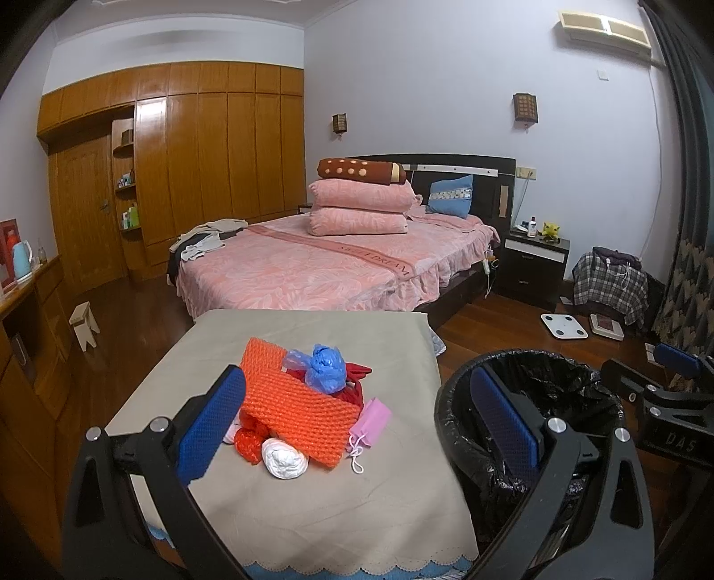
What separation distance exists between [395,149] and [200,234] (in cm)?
201.6

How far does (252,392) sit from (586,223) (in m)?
2.263

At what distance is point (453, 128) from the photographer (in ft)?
6.597

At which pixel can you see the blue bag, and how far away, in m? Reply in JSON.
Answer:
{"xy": [328, 368], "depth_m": 0.390}

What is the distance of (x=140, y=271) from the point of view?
2401 mm

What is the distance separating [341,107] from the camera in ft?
9.181

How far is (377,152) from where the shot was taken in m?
2.682

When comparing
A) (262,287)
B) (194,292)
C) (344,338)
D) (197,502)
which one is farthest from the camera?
(194,292)

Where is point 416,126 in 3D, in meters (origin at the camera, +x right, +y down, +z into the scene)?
(0.552, -1.604, 2.254)

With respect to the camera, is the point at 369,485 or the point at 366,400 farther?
the point at 366,400

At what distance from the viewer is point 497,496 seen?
21.7 centimetres

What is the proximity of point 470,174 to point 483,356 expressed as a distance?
2.025 m

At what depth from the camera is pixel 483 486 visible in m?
0.234

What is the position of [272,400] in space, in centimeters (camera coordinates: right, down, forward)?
(-10.7, 13.3, 31.0)

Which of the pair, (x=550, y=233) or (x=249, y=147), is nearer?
(x=550, y=233)

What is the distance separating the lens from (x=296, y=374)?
0.386 m

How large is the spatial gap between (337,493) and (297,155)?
3.925m

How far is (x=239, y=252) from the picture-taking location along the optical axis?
138.7 centimetres
